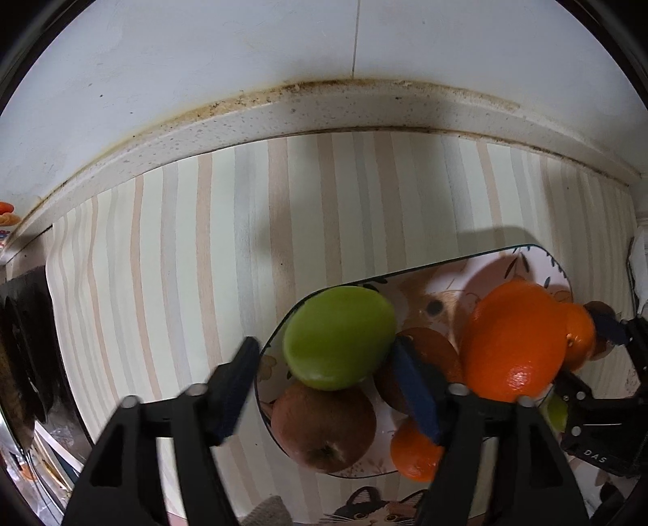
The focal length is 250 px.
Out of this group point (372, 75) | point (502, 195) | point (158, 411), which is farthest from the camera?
point (502, 195)

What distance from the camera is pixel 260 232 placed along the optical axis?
6.95 inches

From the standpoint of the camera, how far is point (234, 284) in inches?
7.00

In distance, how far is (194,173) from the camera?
0.581 feet

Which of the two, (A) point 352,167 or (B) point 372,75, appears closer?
(B) point 372,75

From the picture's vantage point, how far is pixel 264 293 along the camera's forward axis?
0.18m

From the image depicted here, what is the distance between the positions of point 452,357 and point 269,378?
116mm

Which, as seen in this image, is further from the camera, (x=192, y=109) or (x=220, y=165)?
(x=220, y=165)

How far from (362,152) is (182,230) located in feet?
0.52

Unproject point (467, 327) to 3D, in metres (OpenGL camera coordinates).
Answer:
(0.092, -0.035, -0.140)

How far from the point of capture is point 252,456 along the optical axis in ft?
0.59

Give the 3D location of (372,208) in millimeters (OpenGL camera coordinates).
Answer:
(34, 47, -174)

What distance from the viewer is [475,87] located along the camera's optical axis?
119mm

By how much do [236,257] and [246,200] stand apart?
0.04 metres

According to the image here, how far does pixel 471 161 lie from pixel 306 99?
142 millimetres

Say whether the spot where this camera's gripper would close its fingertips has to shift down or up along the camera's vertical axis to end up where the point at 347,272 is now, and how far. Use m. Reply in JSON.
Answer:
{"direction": "up", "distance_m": 0.036}

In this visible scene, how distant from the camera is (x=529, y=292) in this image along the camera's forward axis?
11.0 centimetres

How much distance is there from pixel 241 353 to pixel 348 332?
4.8 centimetres

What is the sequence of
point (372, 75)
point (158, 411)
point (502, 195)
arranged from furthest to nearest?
1. point (502, 195)
2. point (372, 75)
3. point (158, 411)

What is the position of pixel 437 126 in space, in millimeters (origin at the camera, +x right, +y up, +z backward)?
(92, 123, -164)

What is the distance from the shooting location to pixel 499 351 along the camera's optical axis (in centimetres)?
10.7

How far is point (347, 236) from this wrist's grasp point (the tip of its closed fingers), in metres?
0.08

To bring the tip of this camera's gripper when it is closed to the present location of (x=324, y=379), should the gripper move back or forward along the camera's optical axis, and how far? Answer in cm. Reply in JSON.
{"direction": "back", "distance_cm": 1.8}

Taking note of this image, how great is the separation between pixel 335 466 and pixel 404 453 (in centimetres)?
4.6

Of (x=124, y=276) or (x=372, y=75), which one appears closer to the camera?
(x=372, y=75)

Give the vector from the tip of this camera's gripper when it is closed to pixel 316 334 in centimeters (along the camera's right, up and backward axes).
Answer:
(-0.4, 0.7, 1.9)

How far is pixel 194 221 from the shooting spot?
7.01 inches
